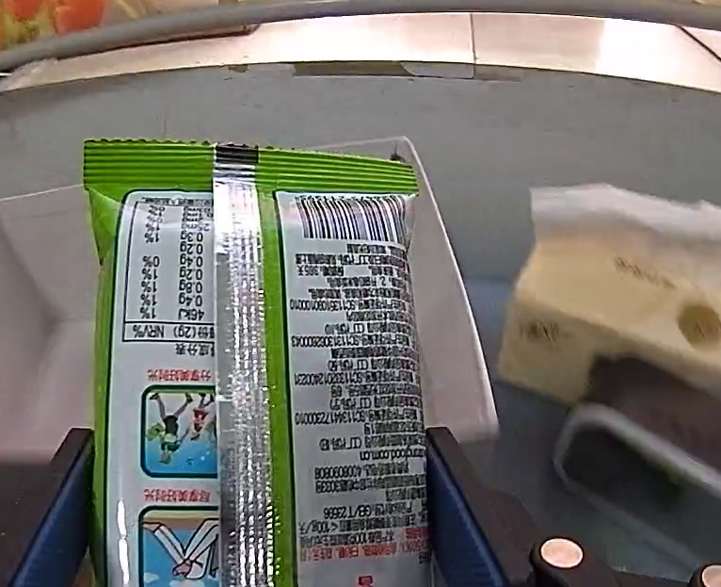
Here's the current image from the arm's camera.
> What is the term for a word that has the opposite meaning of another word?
Such a word is called an antonym.
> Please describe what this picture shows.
A close view from a gripper shows a shiny packaged item held between two dark jaws, with a pale container behind it and other blurred objects to the right.
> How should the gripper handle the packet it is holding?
It should hold the packet gently but securely, as squeezing too hard could crush the contents or burst the wrapper.
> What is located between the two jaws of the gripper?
A green and silver packet with printed text is between the jaws.
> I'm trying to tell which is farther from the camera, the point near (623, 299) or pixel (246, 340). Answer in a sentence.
For the point near (623, 299) versus pixel (246, 340), the deeper object is the point near (623, 299).
